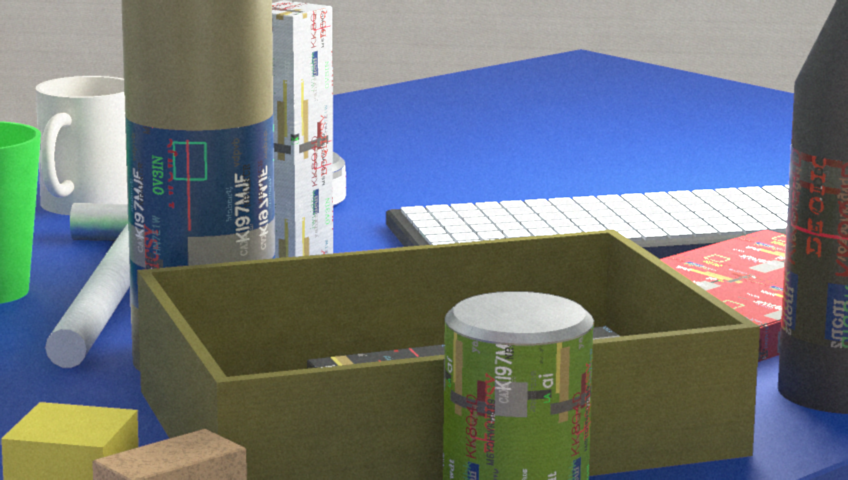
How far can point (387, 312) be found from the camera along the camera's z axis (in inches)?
52.76

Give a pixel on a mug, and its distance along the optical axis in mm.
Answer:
(81, 142), 1661 mm

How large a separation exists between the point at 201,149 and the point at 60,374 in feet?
0.557

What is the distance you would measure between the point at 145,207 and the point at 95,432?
234 mm

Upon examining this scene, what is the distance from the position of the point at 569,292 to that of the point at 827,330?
17.5 cm

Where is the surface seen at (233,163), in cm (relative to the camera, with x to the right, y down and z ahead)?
(-11.1, -4.5, 129.4)

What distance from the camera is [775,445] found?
1.235m

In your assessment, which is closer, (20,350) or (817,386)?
(817,386)

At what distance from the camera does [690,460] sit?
3.963 feet

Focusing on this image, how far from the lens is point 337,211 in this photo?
1695 mm

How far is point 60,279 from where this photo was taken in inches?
59.93

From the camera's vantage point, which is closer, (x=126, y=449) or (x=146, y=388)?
(x=126, y=449)

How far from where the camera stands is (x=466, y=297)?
4.443ft

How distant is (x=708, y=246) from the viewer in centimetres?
152.9

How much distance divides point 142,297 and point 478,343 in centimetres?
27.6

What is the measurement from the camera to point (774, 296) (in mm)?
1421

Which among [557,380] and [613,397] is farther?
[613,397]

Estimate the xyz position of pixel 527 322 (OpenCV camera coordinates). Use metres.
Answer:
(0.051, 0.041, 1.091)
